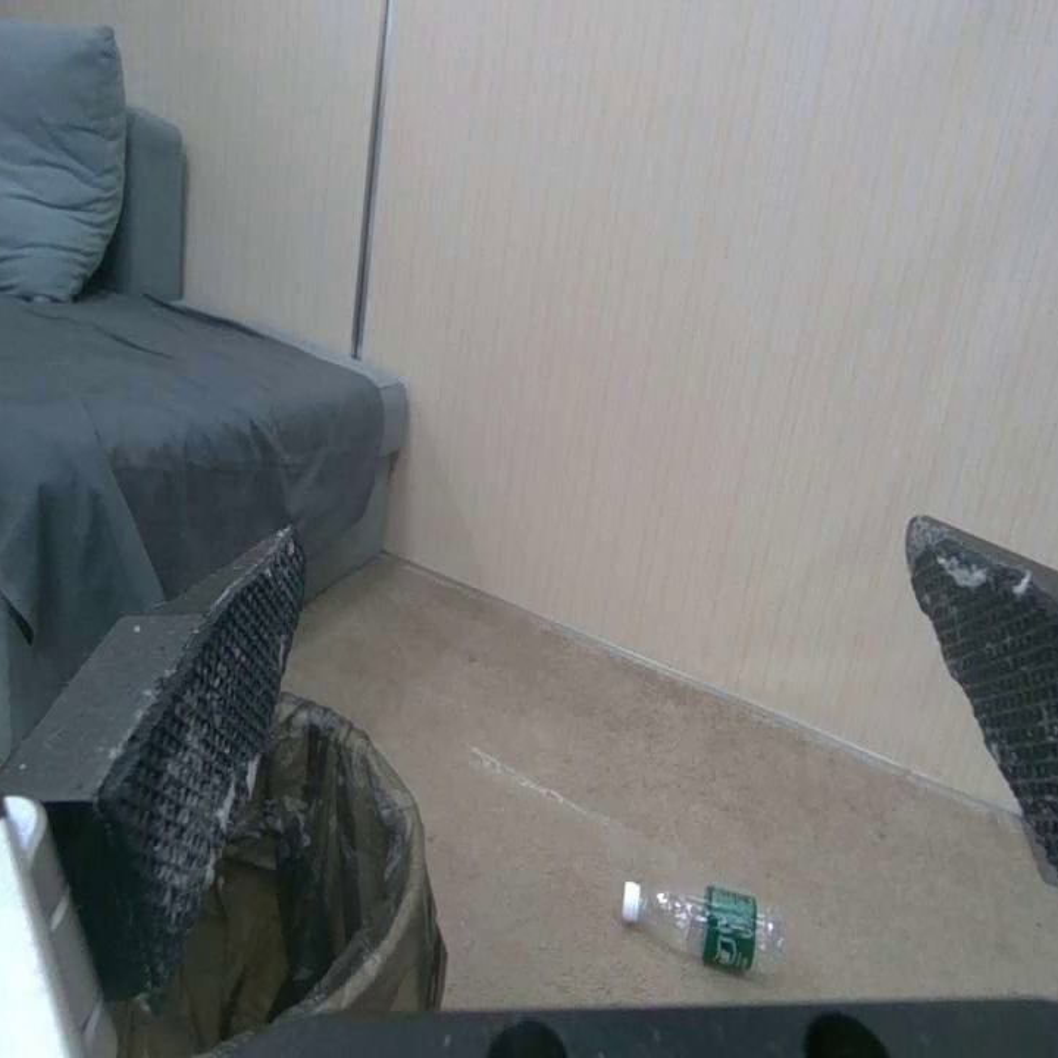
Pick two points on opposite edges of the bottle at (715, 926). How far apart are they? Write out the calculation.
Physical span ≈ 19.9 cm
Endpoints: (623, 902), (782, 944)
Apparent span = √((782 − 623)² + (944 − 902)²) = 164 px
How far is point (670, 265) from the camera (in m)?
1.219
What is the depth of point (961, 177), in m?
1.049
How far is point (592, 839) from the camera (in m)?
0.939
